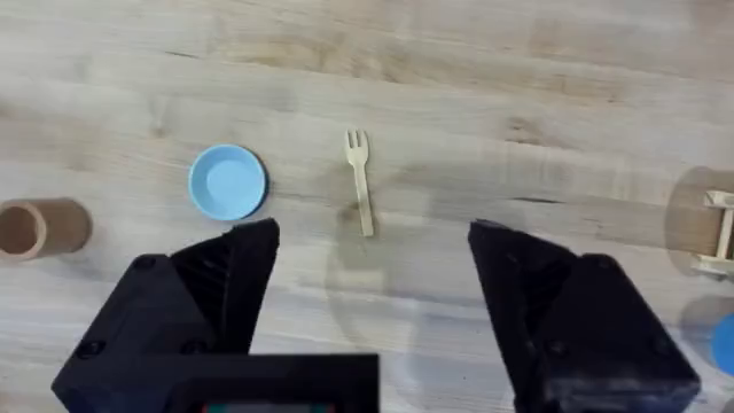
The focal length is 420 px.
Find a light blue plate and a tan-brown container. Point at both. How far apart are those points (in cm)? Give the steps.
Light blue plate: pixel (228, 182), depth ≈ 43.8 cm
Tan-brown container: pixel (41, 226), depth ≈ 38.6 cm
Difference across the image ≈ 16.1 cm
Depth difference = 43.8 - 38.6 = 5.2 cm
Distance = √(difference across the image² + depth difference²) = √(16.1² + 5.2²) = 16.9 cm
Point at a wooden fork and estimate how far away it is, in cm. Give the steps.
Position in the image: (360, 182)
Edge pixels: (355, 129), (363, 236)
Size in the image = √((363 - 355)² + (236 - 129)²) = 107 px
Actual size ≈ 11.2 cm
Depth = focal length × actual size / size in the image = 420 × 11.2 / 107 = 44.0 cm
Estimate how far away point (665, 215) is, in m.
0.45
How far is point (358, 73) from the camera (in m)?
0.44
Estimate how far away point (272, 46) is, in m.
0.44
